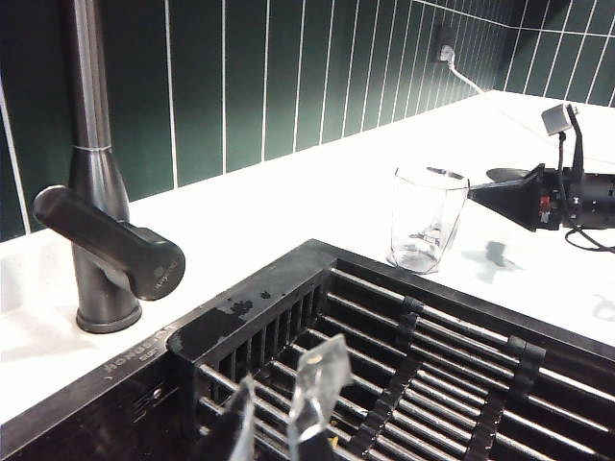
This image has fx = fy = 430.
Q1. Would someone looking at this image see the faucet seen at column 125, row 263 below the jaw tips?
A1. no

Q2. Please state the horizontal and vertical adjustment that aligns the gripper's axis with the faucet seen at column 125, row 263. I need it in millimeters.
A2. left by 108 and down by 67

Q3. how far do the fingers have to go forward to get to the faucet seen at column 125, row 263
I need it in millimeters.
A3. 158

